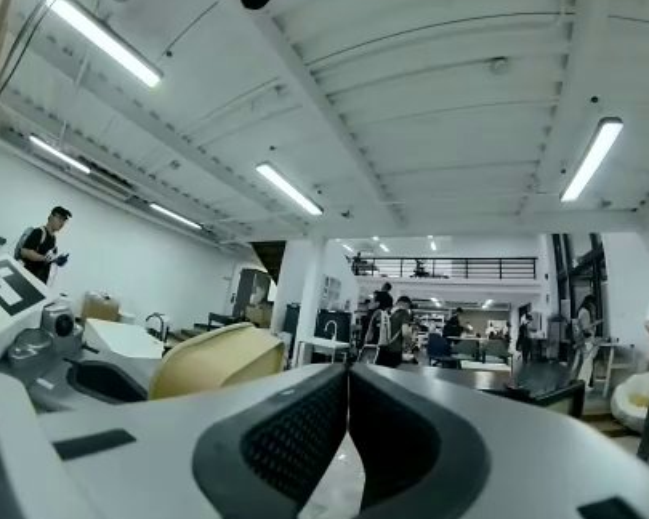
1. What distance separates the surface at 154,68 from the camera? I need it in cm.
134.0 cm.
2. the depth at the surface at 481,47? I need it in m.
1.032 m.
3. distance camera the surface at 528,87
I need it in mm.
1159 mm.
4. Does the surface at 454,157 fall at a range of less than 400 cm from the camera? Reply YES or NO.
YES.
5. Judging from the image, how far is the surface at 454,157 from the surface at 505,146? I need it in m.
0.540 m.
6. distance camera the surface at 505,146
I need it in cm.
180.8 cm.
